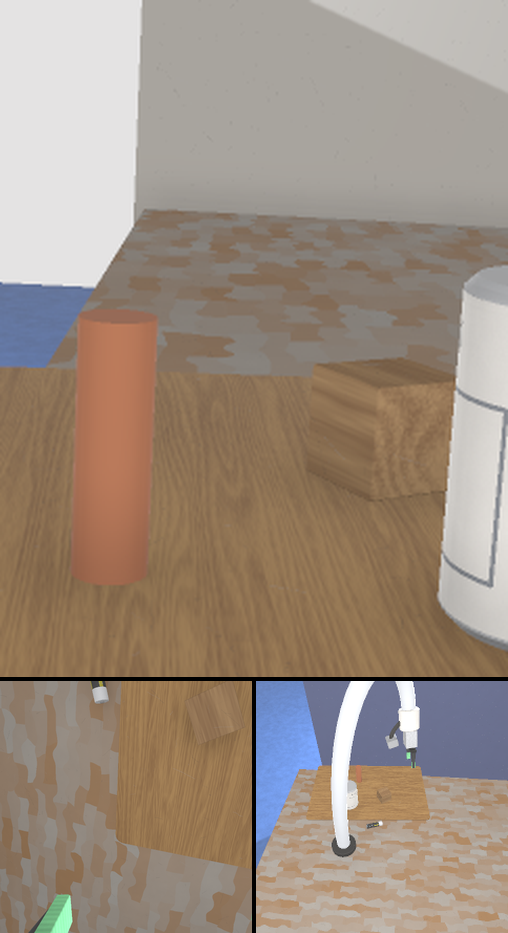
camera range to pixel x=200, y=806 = 28.5 centimeters.
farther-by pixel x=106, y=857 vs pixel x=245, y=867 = 7.1 centimeters.
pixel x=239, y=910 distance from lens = 31.5 centimeters.
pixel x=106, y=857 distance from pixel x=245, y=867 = 21.3 centimeters.
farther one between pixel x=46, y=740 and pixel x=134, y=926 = Pixel x=134, y=926.
